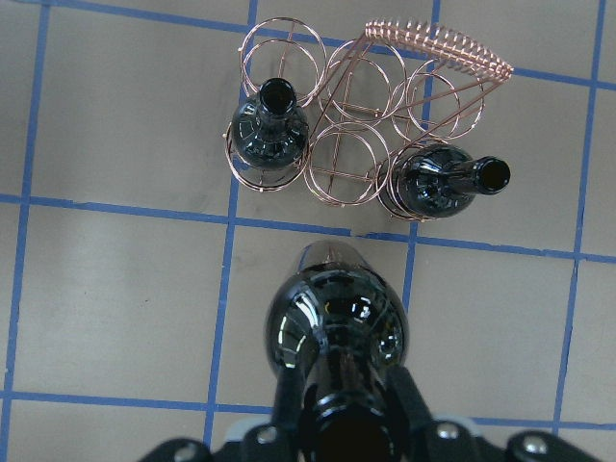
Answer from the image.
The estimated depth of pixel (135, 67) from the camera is 542 mm.
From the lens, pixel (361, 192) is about 582 mm away.
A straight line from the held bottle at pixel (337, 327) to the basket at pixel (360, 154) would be 414 mm long.
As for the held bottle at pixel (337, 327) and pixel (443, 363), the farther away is pixel (443, 363).
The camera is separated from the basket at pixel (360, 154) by 578 mm.
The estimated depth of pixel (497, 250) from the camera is 605 mm.
